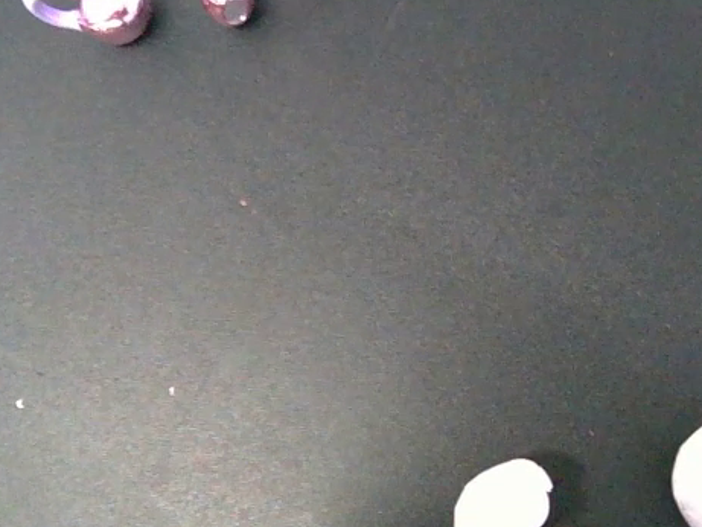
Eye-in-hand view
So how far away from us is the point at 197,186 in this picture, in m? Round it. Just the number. 0.16
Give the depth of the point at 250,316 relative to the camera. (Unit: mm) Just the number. 154
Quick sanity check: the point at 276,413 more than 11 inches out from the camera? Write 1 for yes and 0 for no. 0
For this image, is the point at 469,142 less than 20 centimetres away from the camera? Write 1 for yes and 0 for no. 1
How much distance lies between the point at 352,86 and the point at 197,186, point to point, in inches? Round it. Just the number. 2
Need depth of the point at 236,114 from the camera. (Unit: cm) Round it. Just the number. 17
